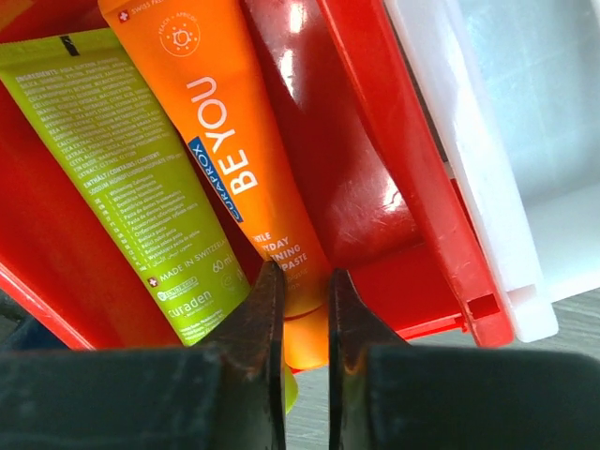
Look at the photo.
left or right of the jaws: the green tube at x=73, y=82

Left

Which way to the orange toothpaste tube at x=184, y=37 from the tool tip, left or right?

Left

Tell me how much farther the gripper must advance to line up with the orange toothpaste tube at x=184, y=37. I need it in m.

0.036m

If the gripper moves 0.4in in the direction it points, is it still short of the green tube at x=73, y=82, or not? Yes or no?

Yes

